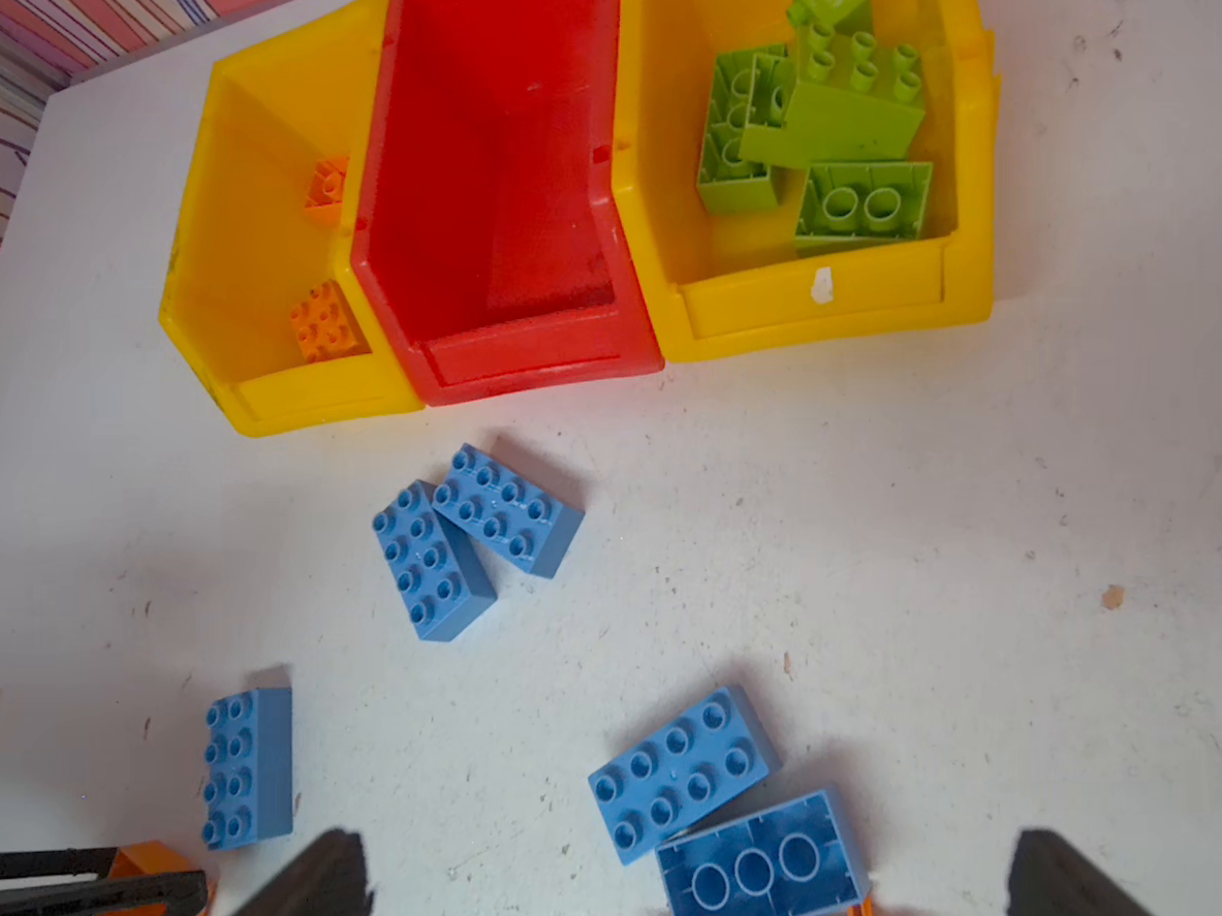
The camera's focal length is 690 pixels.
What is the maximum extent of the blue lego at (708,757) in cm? The true length of the blue lego at (708,757), not its pixel size, is 6.6 cm.
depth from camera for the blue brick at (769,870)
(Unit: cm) The camera is separated from the blue brick at (769,870) by 22.7 cm.
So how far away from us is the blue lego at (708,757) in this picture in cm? The photo places the blue lego at (708,757) at a depth of 24.6 cm.
